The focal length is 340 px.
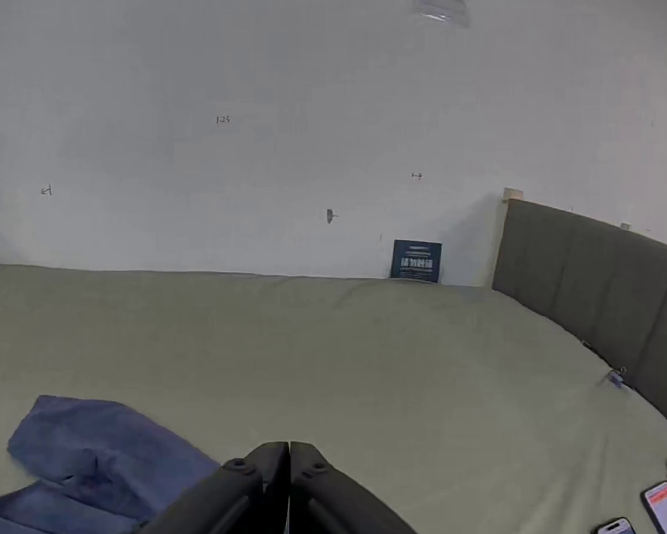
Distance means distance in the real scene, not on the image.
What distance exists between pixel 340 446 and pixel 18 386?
1.618 feet

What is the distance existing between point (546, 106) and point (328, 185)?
92.2 cm

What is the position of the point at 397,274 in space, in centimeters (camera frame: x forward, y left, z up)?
(113.2, -21.8, -2.3)

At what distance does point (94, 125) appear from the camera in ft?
2.700

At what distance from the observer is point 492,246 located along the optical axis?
45.20 inches

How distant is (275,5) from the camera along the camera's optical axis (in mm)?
825

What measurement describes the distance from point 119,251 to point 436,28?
1.289 m

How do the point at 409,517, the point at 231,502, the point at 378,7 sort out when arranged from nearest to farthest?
the point at 231,502 → the point at 409,517 → the point at 378,7

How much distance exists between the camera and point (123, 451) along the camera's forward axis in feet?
0.886

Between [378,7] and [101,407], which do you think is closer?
[101,407]

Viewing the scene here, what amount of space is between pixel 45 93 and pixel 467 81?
141.4 cm

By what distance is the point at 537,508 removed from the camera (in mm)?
277

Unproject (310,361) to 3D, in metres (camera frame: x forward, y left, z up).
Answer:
(0.547, 0.036, -0.159)

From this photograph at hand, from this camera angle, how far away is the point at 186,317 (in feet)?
2.137

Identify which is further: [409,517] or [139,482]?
[409,517]

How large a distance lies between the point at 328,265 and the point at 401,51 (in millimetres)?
740

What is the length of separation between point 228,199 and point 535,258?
92.1cm

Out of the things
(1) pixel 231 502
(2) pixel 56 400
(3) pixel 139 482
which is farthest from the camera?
(2) pixel 56 400

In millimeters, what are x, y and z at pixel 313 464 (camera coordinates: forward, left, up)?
(85, 5, -56)

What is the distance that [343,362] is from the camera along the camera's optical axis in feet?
1.820

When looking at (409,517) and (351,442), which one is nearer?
(409,517)

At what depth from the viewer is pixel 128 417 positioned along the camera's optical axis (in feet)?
1.059

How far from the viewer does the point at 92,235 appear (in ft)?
3.012
